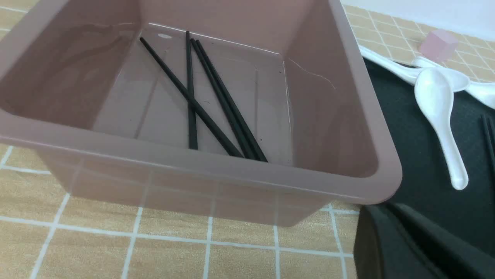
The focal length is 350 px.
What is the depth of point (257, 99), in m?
0.352
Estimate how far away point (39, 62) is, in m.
0.199
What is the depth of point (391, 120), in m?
0.386
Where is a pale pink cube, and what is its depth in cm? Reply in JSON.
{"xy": [438, 44], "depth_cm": 53.1}
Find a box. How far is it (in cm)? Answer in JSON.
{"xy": [336, 96], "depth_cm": 27.3}
